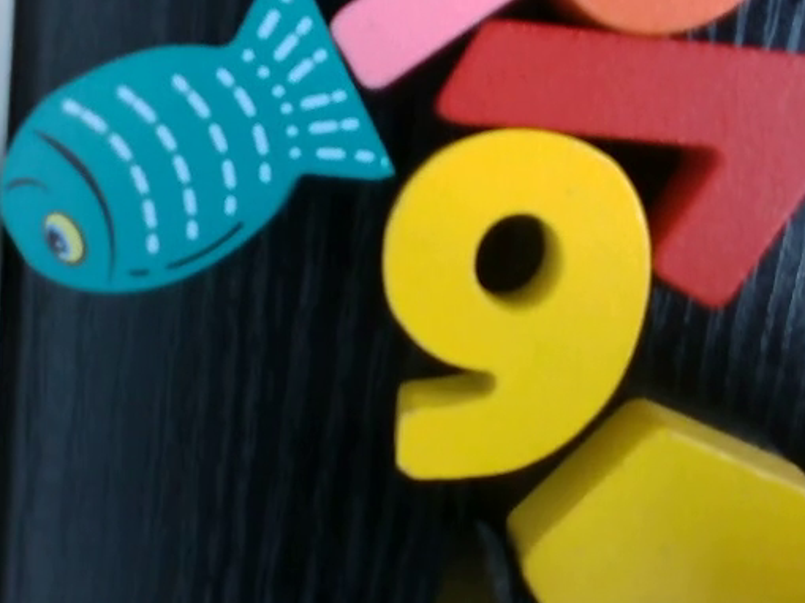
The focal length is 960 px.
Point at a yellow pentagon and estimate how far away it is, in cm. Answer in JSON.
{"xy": [671, 573], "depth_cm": 10.7}
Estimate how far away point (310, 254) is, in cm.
11.1
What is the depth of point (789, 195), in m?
0.096
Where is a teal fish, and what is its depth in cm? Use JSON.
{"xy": [163, 168], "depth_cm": 9.8}
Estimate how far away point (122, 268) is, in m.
0.101
